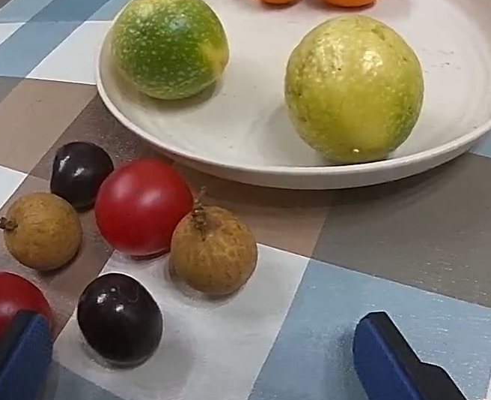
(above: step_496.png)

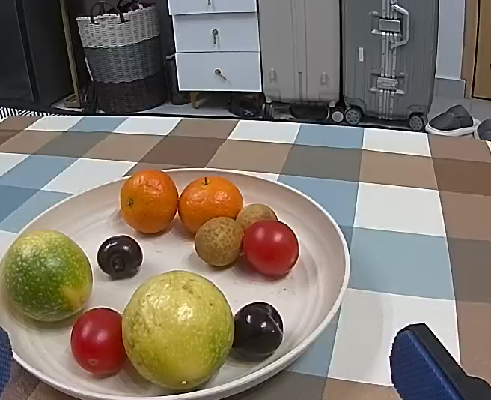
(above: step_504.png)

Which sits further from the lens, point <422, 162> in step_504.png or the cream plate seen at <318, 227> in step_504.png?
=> point <422, 162> in step_504.png
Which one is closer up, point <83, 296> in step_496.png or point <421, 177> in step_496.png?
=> point <83, 296> in step_496.png
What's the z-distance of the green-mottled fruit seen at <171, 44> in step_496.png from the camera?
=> 191 mm
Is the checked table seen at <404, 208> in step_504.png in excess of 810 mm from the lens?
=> no
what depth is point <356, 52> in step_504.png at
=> 1757 mm
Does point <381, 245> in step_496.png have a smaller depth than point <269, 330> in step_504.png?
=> yes
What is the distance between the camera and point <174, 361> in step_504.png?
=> 190 mm
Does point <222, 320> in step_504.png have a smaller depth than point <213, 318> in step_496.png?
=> no
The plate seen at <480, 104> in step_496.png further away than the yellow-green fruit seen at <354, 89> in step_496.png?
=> yes
